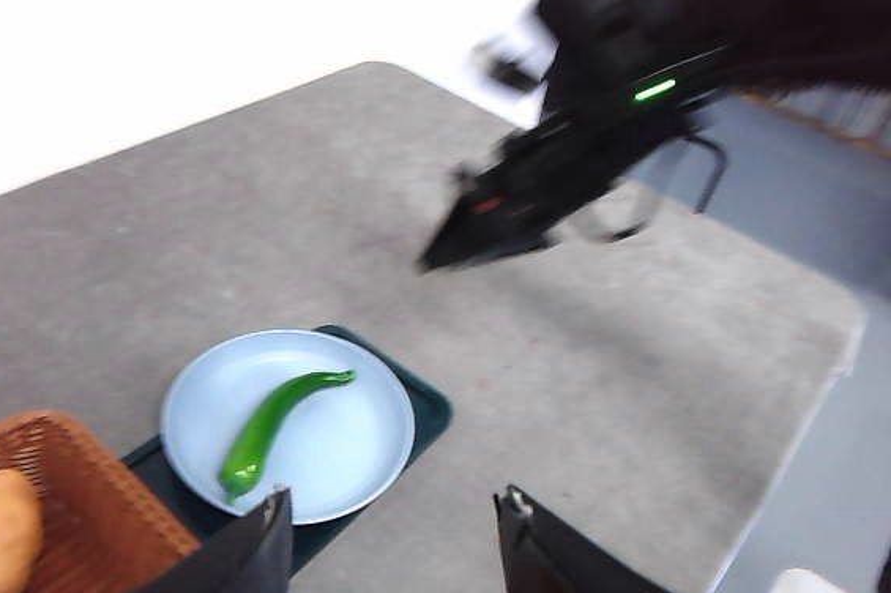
[request] fingertips past the wicker basket @ (x=111, y=538) after moving the gripper 0.55 m forward? True or false?
[reply] true
[request] Which way in the frame, right or left, does the wicker basket @ (x=111, y=538) need to be nudged to align with the gripper?
[reply] right
[request] Say right or left: which way should the long glossy green pepper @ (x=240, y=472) move to be centred horizontally in this photo?
[reply] right
[request] For the gripper to back away from the wicker basket @ (x=111, y=538), is the correct image-space direction up or down?
[reply] up
[request] moving the gripper 0.2 m forward: do the fingertips end up past the long glossy green pepper? True or false?
[reply] false
